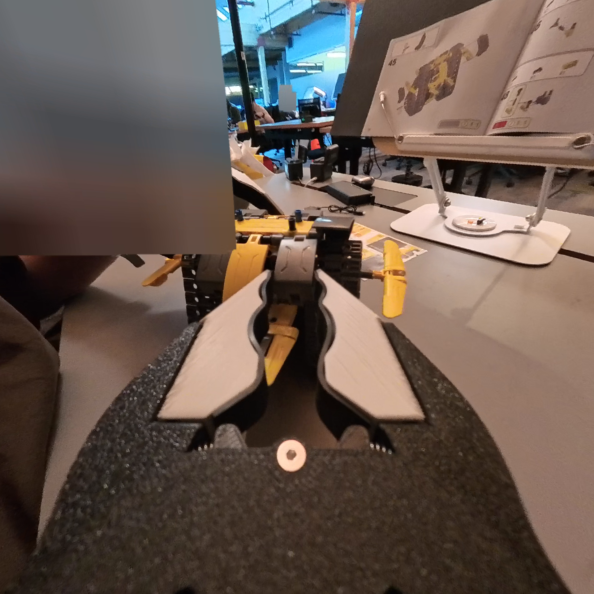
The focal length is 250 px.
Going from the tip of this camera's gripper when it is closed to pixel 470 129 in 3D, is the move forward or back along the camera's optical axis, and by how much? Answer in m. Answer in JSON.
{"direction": "forward", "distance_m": 0.147}

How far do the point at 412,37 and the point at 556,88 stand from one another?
0.214 meters

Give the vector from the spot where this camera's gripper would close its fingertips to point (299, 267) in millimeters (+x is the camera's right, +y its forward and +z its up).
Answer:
(2, -4, 3)

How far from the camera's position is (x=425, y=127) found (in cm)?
33.8

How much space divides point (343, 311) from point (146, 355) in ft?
0.797

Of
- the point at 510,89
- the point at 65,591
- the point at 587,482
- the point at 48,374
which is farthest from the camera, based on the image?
the point at 510,89

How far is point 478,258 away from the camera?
1.148 ft

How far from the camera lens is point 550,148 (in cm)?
24.6

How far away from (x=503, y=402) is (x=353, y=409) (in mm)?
193

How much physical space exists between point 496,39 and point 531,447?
40.4cm

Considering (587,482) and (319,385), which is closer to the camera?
(319,385)

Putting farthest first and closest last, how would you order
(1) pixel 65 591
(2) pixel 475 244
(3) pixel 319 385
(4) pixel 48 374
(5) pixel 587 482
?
(2) pixel 475 244 > (4) pixel 48 374 > (5) pixel 587 482 > (3) pixel 319 385 > (1) pixel 65 591

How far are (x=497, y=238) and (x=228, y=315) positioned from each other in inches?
17.61

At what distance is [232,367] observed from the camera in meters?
0.076

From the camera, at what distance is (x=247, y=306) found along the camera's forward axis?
0.103 meters

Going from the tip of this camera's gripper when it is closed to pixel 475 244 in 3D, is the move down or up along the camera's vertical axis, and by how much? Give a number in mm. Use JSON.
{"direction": "up", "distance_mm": 64}

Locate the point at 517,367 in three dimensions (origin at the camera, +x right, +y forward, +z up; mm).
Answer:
(186, 211, -60)

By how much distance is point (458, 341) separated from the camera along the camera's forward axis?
0.239 metres

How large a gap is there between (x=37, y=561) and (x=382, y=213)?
1.874 ft

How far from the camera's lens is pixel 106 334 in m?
0.291

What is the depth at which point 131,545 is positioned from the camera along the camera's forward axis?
0.041 m

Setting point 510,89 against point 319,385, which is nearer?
point 319,385

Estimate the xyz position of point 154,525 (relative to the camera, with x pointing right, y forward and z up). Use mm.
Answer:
(-24, 43, -39)

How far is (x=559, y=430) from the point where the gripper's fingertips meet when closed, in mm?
209

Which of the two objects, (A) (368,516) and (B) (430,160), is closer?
(A) (368,516)

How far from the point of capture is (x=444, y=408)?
6.5 centimetres

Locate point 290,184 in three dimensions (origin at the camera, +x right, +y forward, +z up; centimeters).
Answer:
(-2.0, 78.0, 35.3)
